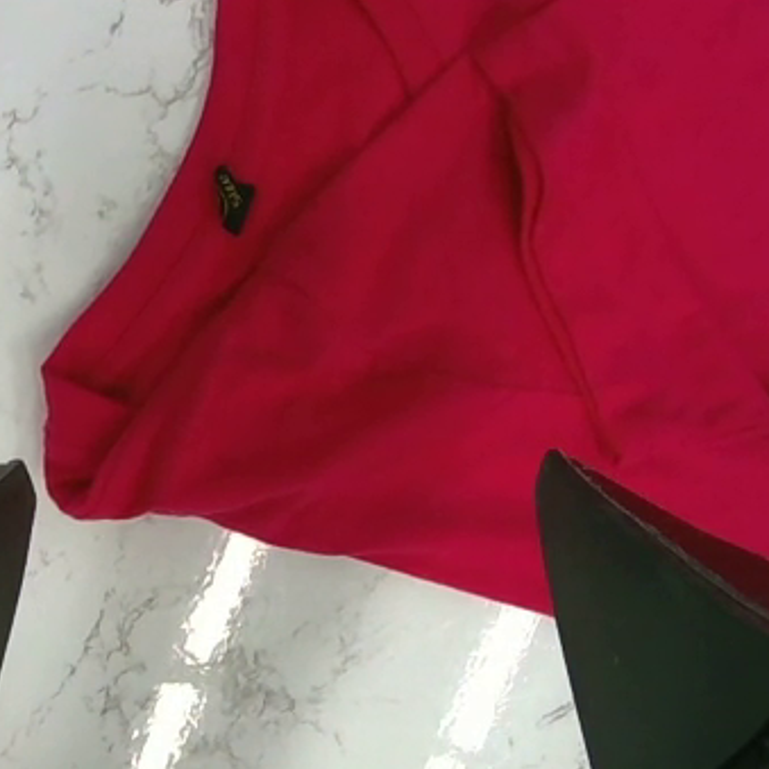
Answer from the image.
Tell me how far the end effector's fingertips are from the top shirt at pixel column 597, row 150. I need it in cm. 21.1 cm.
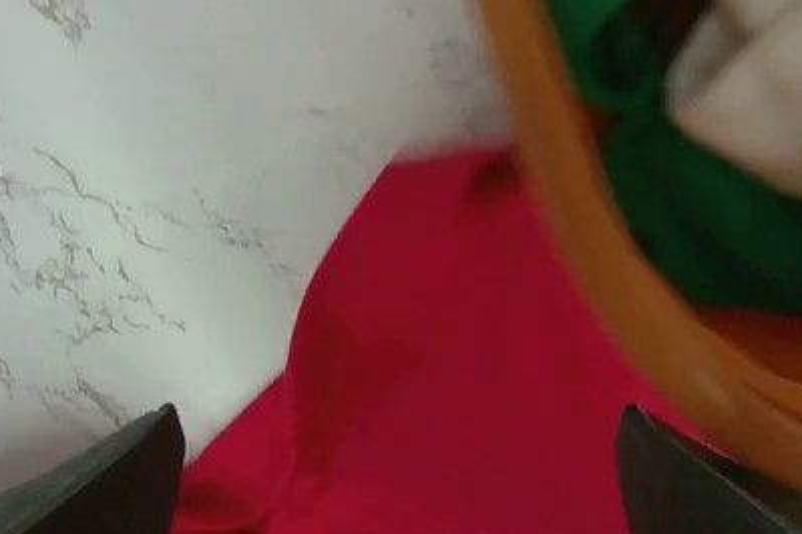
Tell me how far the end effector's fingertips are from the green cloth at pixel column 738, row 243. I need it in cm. 13.1 cm.
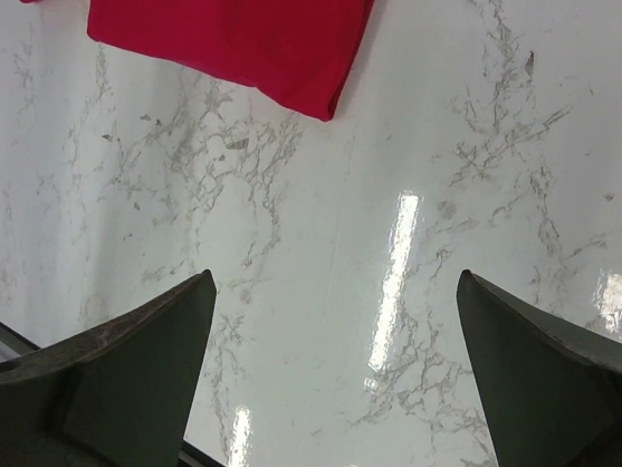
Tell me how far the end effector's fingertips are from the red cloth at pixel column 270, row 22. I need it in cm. 23.0 cm.
